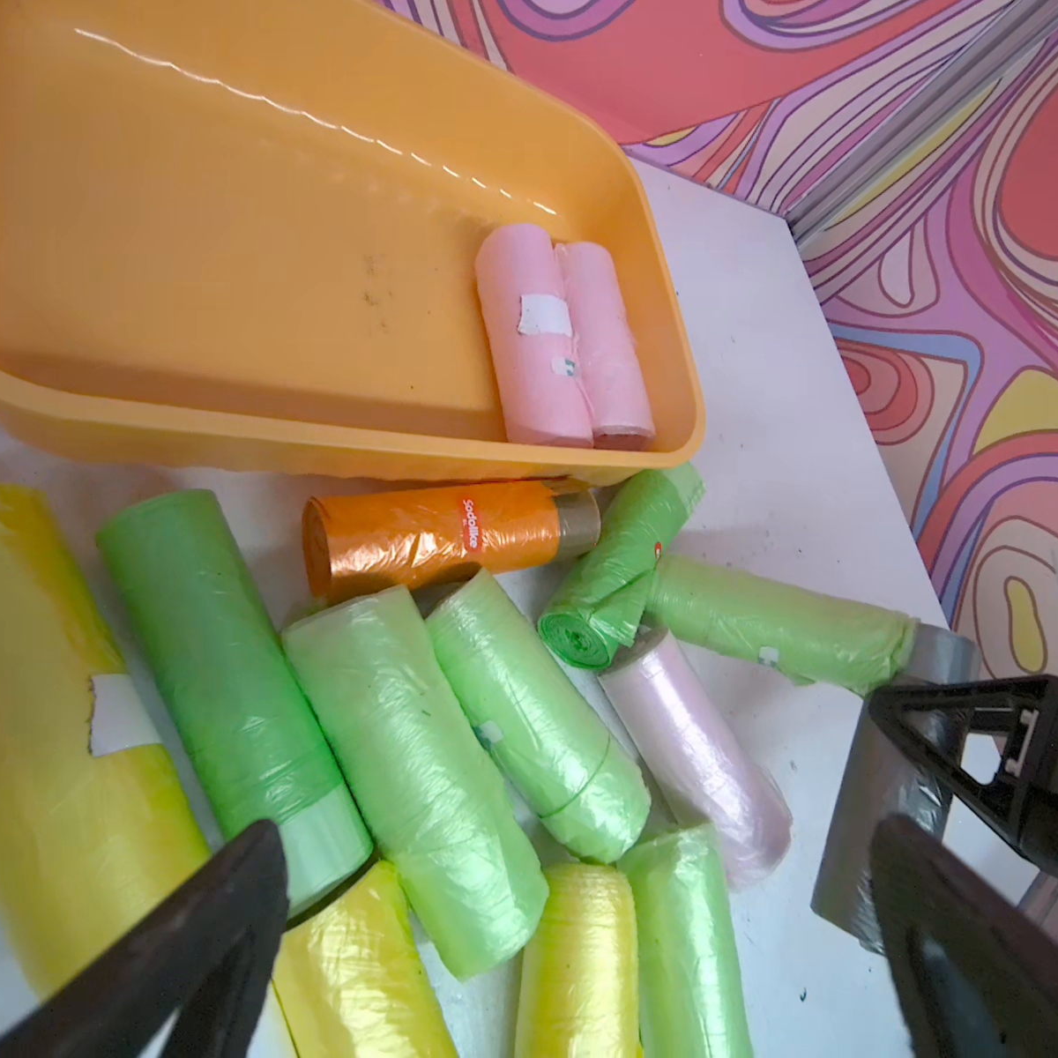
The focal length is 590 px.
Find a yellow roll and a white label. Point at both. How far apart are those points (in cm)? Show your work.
Yellow roll: pixel (360, 1001), depth ≈ 19.5 cm
White label: pixel (124, 729), depth ≈ 18.5 cm
Difference across the image ≈ 11.2 cm
Depth difference = 19.5 − 18.5 = 1.0 cm
Total distance = √(difference across the image² + depth difference²) = √(11.2² + 1.0²) = 11.2 cm
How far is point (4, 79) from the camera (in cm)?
25.6
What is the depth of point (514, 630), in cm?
26.7
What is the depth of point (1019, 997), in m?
0.063
